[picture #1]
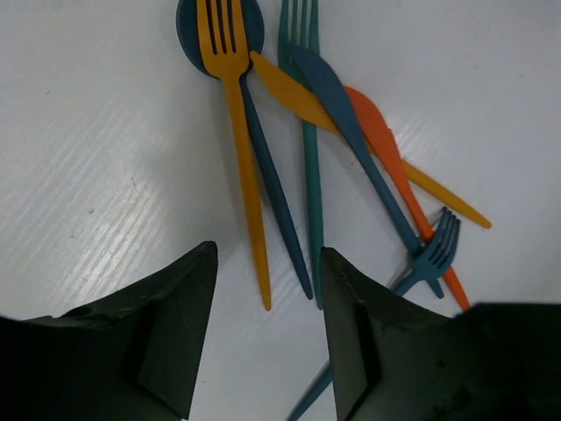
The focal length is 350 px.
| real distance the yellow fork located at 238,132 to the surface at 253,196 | 33 mm |
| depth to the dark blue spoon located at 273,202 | 190 mm |
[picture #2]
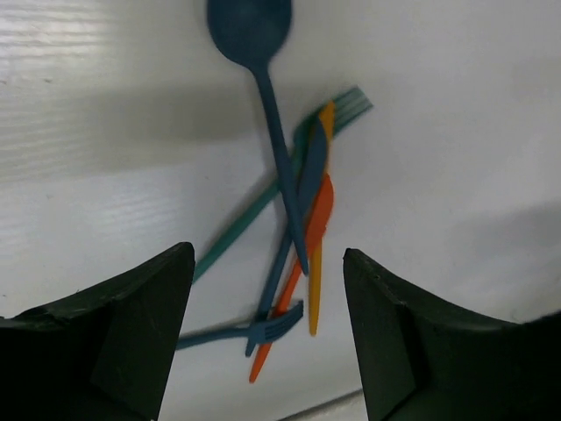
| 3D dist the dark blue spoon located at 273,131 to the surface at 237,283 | 107 mm |
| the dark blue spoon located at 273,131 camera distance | 186 mm |
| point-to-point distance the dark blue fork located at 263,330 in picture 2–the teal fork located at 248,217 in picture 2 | 92 mm |
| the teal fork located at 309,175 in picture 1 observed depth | 191 mm |
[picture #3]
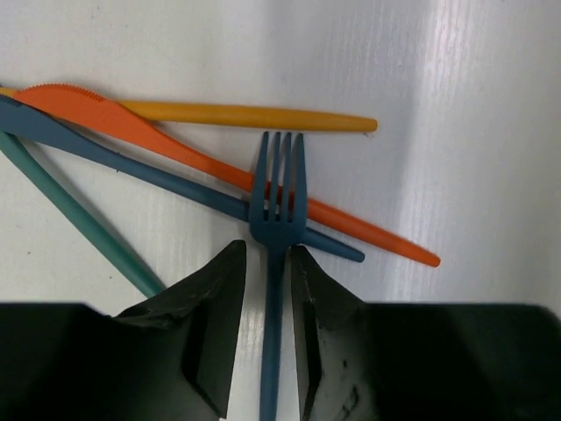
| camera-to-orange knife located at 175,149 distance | 138 mm |
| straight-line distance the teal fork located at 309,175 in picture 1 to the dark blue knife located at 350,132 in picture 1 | 32 mm |
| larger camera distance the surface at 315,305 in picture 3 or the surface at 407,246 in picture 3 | The surface at 407,246 in picture 3 |
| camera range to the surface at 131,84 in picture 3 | 144 mm |
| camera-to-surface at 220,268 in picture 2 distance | 226 mm |
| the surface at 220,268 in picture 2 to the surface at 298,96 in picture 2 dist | 118 mm |
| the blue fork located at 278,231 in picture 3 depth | 143 mm |
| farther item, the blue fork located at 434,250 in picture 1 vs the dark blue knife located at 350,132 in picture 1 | The blue fork |
